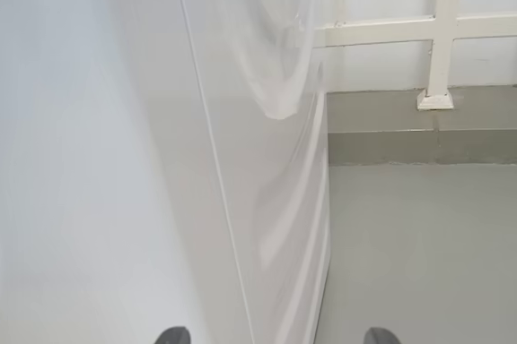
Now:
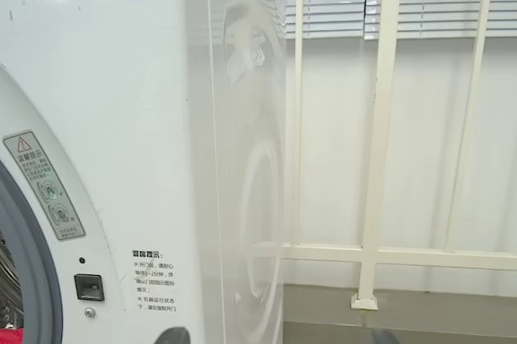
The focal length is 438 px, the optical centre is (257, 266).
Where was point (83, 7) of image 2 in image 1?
out of view
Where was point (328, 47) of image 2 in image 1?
out of view
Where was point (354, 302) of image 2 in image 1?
[422, 101]
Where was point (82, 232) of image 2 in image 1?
out of view
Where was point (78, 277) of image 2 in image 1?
out of view
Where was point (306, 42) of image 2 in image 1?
out of view
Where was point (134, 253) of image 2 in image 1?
out of view
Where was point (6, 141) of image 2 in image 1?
out of view
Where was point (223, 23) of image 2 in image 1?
out of view
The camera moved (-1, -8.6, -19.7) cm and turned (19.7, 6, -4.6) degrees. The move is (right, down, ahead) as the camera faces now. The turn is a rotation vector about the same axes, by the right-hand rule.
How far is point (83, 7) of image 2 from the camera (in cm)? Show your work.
In image 1: out of view, so can't triangulate
Depth by eye ≈ 25.7 cm
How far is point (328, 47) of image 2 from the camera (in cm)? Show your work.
In image 1: out of view, so can't triangulate
Depth by eye ≈ 103.3 cm
